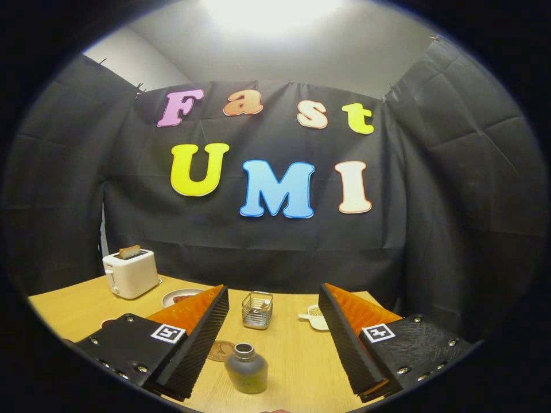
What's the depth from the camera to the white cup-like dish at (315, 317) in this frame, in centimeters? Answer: 45.0
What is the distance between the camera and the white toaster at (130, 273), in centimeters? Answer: 46.0
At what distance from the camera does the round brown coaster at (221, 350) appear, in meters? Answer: 0.275
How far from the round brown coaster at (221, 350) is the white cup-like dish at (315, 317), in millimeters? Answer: 295
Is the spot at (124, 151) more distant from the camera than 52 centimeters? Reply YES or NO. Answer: YES.
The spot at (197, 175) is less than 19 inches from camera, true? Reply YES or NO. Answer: NO.
